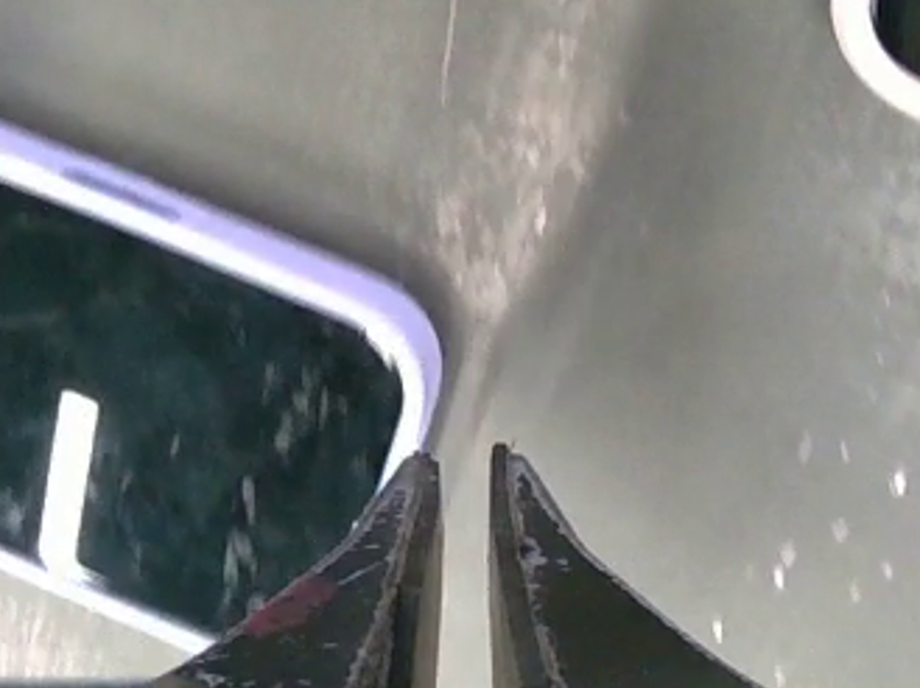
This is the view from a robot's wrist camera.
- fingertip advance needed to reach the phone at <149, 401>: 2.0 cm
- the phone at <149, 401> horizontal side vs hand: Left
